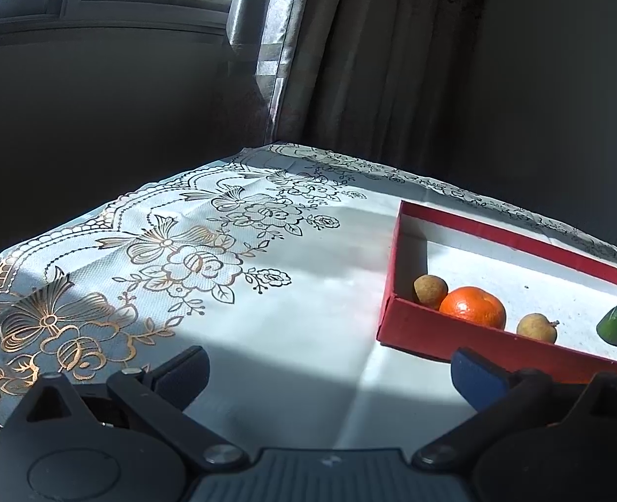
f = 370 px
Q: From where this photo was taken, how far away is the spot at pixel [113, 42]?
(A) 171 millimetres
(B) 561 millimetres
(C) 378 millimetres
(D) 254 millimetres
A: (B)
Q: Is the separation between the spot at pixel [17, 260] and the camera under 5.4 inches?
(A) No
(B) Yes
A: (A)
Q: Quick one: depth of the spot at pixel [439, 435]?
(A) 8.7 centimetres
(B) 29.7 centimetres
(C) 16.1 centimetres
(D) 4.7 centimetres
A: (C)
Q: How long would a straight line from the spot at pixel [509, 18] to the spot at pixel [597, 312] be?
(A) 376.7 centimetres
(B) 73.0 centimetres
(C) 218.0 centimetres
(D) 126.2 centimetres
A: (D)
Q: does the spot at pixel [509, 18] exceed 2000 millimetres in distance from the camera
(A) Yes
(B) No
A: (B)
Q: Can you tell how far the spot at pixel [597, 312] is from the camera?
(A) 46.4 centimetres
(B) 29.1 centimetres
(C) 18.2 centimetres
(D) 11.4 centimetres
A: (B)
